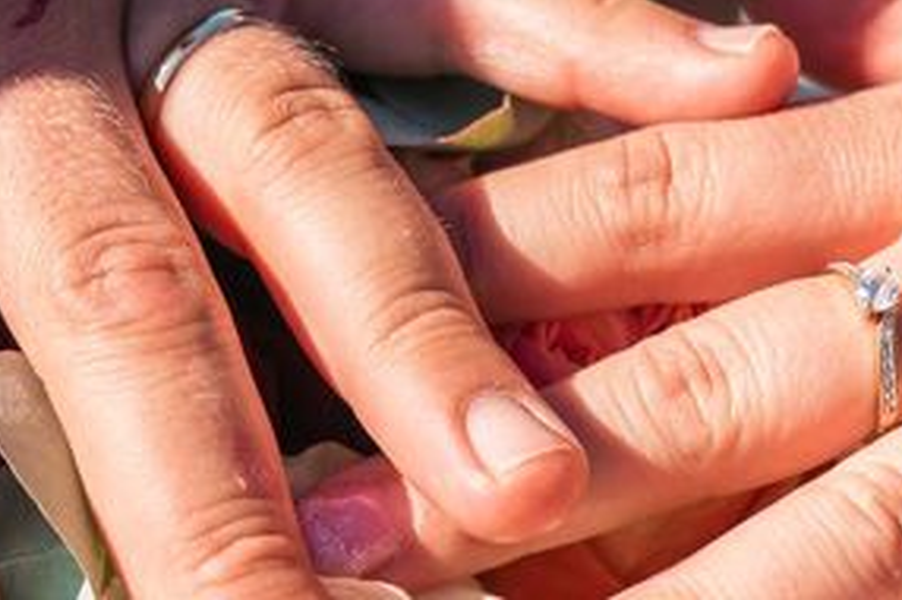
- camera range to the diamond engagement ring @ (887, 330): 41.3 cm
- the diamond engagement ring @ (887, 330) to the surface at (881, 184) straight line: 2.2 cm
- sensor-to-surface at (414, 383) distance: 39.7 cm
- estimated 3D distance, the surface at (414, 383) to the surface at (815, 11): 9.9 cm
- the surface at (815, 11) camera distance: 47.4 cm
